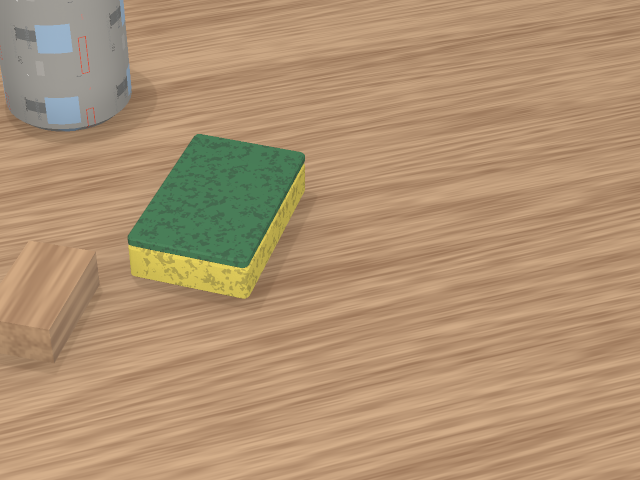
Query: Find the distance between the sponge located at <218, 216> and the camera. Report lengths in inches. Just the number.
Result: 31.4
Query: From the camera, how far is the spot at pixel <277, 174> (inches)? Just the number.
Result: 32.7
Query: Judging from the image, how far is the spot at pixel <252, 401> from the block located at <45, 299> (inches)? Just the number.
Result: 5.0
Query: How big is the depth gap between the spot at pixel <67, 170> and the spot at pixel <60, 333> (inches)? Just the number.
Result: 5.4
Query: The spot at pixel <252, 401> — depth (inches)? Just the number.
Result: 28.4
